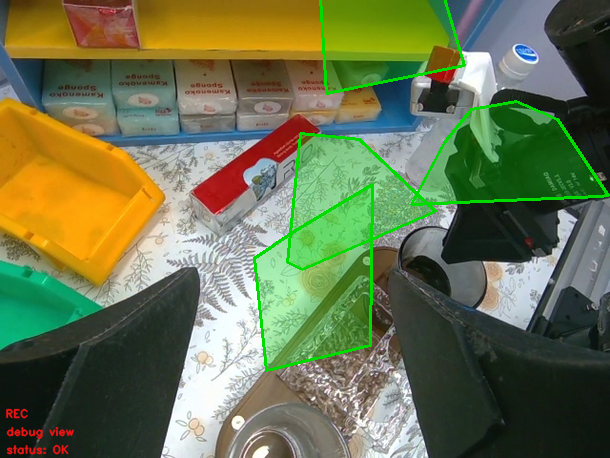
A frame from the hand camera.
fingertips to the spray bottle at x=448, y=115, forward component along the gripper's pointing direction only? I'd say 5.3 in.
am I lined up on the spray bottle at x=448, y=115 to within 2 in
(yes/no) No.
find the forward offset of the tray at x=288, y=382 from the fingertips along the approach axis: 1.4 in in the pointing direction.
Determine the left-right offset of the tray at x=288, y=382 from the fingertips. Around 0.3 in to the left.
